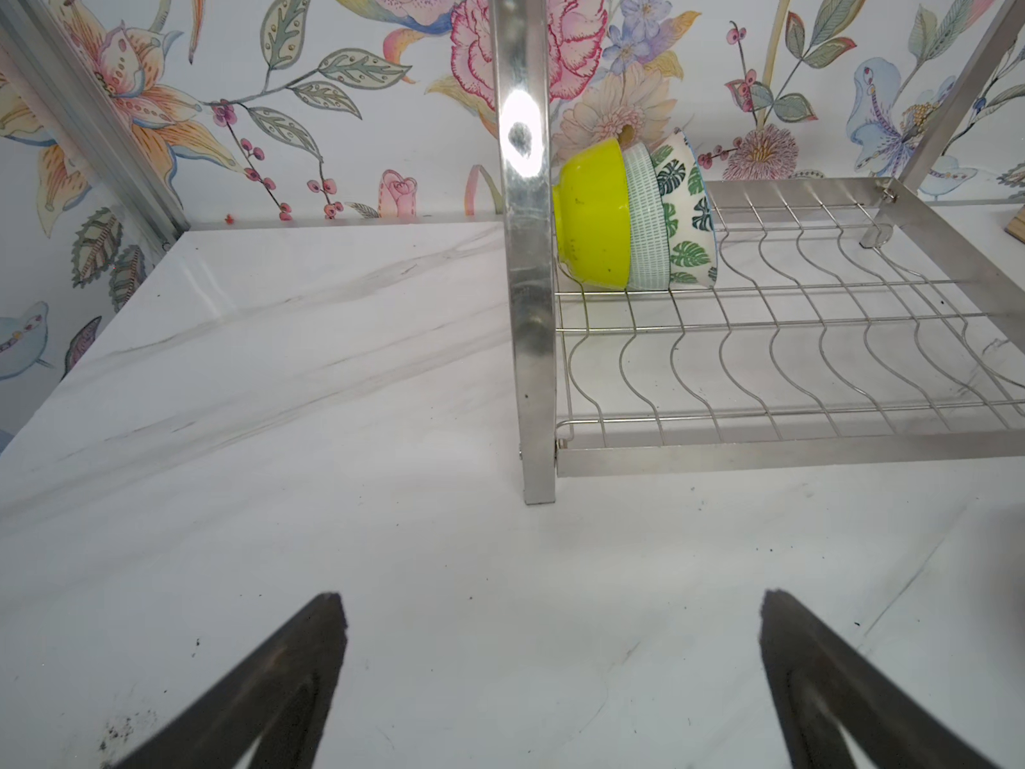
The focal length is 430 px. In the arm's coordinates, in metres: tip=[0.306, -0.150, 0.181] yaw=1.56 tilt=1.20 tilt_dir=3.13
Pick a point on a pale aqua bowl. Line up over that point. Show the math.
Pale aqua bowl: pixel (646, 226)
Spot straight below the gripper: (550, 719)
Offset right in the image ≈ 0.072 m
Offset up in the image ≈ 0.262 m
Image right, in the arm's axes = (cos(yaw), sin(yaw)) = (cos(1.56), sin(1.56)) = (0.011, 1.000)
Image up, in the arm's axes = (-sin(yaw), cos(yaw)) = (-1.000, 0.011)
Move = offset right × image right + offset up × image up = 0.072 × (0.011, 1.000) + 0.262 × (-1.000, 0.011) = (-0.261, 0.075) m
Goal = tip + move = (0.306, -0.150) + (-0.261, 0.075) = (0.045, -0.075) m
Length of the move = √((-0.261)² + 0.075²) = 0.272 m
Lined up already (within 0.02 m)? 0.272 ≥ 0.02, so no
